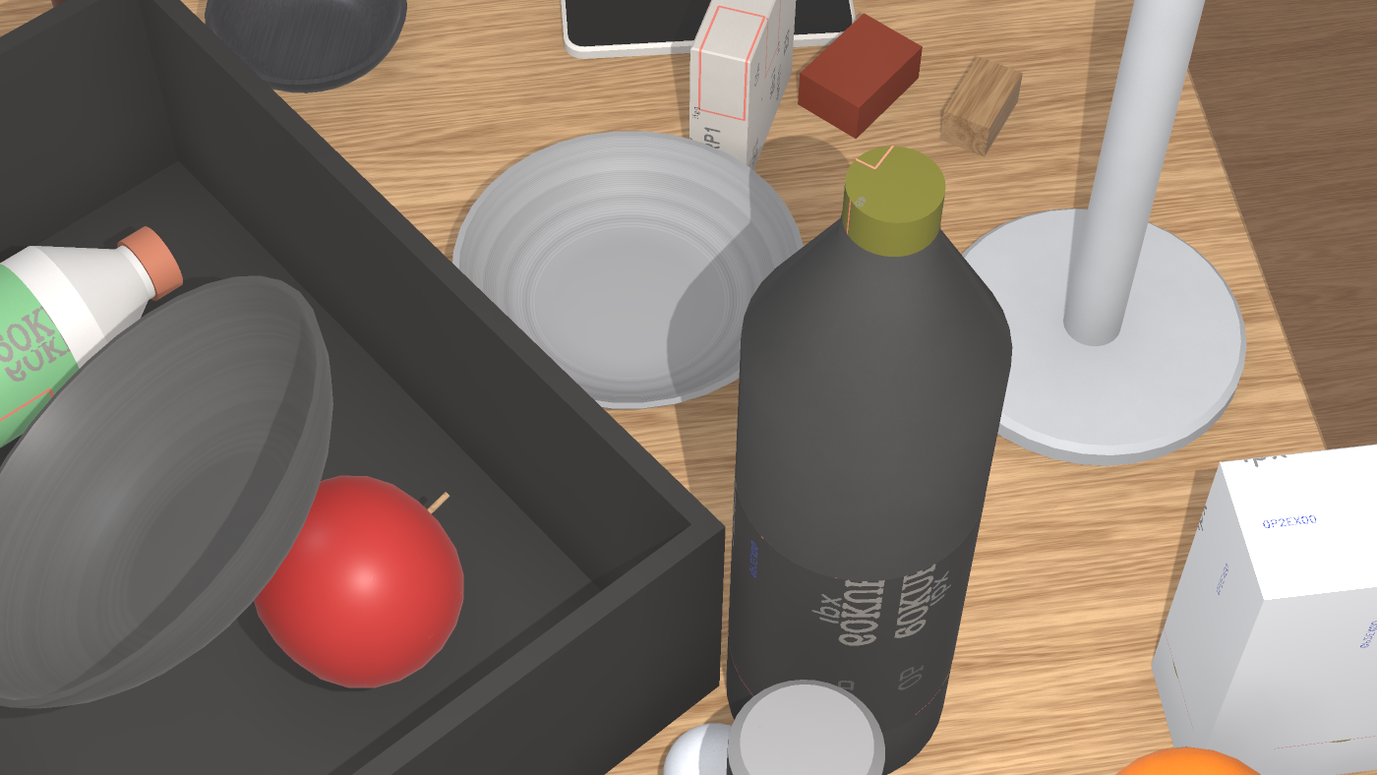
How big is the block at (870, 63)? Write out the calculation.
Actual size ≈ 5.6 cm
Edge pixels: (818, 115), (901, 34)
Size in the image = √((901 − 818)² + (115 − 34)²) = 116 px
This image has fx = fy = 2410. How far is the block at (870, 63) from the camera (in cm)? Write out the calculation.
Depth = focal length × actual size / size in the image = 2410 × 5.6 / 116 = 116.3 cm
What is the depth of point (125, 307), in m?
1.02
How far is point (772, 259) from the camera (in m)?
1.07
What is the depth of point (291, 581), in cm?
89.5
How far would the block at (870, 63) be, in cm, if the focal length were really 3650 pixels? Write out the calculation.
Depth = focal length × actual size / size in the image = 3650 × 5.6 / 116 = 176.2 cm
